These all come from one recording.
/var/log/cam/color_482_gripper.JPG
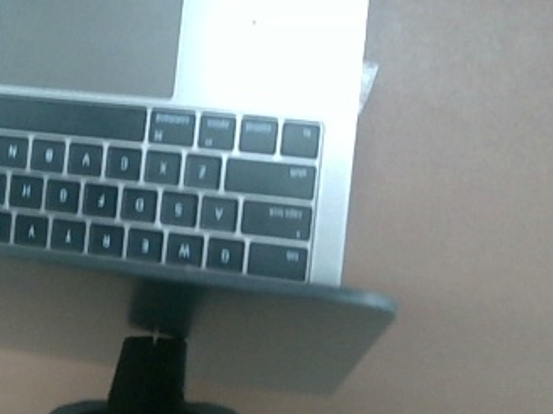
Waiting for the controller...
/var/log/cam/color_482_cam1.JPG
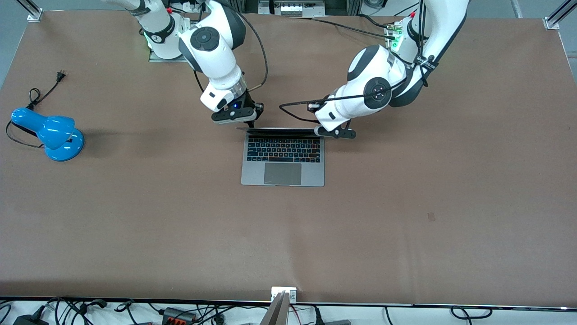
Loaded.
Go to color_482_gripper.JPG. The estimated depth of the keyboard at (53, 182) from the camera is 300 millimetres.
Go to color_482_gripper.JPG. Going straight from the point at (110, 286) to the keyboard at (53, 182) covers 154 millimetres.
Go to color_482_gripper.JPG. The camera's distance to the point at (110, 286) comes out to 163 millimetres.
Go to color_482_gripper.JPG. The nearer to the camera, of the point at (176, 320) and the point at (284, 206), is the point at (176, 320).
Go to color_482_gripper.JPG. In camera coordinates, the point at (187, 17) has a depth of 292 millimetres.
